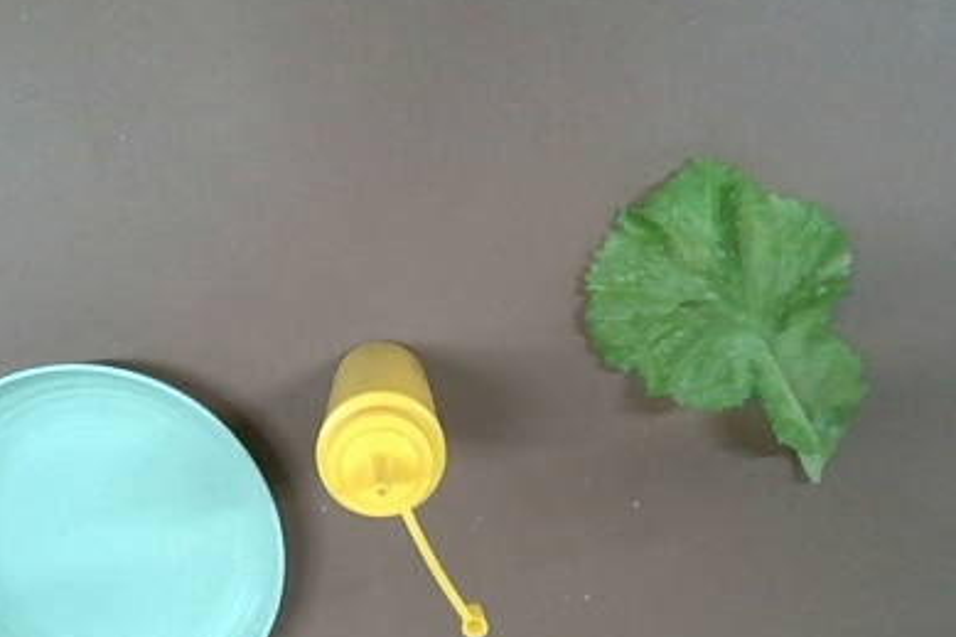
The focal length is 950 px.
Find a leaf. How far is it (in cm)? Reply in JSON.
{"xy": [718, 279], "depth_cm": 46.0}
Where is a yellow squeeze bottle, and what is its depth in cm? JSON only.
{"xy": [379, 439], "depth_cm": 33.5}
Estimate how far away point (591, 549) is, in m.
0.501
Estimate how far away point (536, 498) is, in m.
0.496
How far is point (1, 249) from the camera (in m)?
0.475
